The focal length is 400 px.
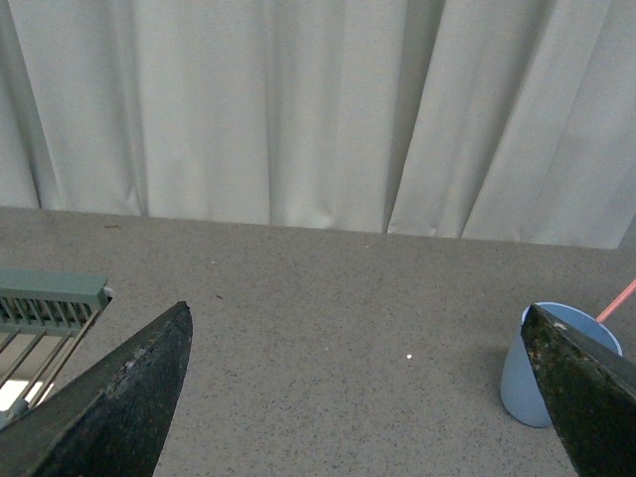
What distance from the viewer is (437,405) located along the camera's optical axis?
400 mm

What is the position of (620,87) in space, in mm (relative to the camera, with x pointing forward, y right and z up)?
(530, 409, 211)

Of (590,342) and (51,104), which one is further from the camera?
(51,104)

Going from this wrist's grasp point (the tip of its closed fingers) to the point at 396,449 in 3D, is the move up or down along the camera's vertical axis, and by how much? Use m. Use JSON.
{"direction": "down", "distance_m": 0.167}

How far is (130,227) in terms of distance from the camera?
0.638 m

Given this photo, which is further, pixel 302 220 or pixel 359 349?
pixel 302 220

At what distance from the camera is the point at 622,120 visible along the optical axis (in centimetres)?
55.1

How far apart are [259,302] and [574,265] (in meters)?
0.494

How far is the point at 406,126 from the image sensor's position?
22.94 inches

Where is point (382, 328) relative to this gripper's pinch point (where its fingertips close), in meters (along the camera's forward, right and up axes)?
(0.383, 0.070, -0.082)

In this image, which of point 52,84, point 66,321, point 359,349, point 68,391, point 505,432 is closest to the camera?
point 68,391

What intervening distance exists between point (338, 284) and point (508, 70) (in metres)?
0.372

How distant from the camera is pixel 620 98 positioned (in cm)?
53.7

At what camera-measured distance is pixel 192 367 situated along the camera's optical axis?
42.2 centimetres

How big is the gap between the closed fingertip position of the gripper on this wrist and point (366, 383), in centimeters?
34.3

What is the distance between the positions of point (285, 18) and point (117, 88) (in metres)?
0.267

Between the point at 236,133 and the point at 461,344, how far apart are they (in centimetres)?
42.3

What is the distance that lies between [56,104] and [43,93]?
19 mm

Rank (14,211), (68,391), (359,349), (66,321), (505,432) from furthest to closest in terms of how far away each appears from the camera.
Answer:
(14,211)
(66,321)
(359,349)
(505,432)
(68,391)

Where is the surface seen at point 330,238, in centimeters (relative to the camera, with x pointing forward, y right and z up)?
(64.3, 2.1, 1.0)

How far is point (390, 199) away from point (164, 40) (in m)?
0.397

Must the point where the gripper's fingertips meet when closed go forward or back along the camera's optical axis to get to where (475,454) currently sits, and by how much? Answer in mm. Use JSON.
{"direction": "forward", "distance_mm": 259}

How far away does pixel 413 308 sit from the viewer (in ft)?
1.696

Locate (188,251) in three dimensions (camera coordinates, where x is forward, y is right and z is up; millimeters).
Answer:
(593, -193, -12)

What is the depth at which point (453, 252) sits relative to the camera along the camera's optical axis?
0.629 m

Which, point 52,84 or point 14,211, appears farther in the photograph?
point 14,211

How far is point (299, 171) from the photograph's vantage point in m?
0.624
